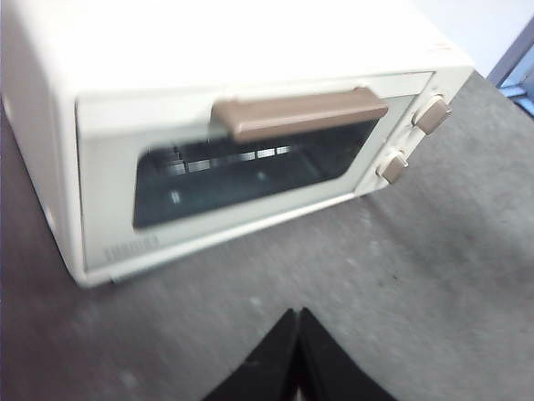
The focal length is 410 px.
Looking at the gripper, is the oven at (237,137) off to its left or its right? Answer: Left
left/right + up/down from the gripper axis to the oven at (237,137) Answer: Left: 1.5 in, up: 1.2 in
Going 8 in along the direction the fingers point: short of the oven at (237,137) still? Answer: No
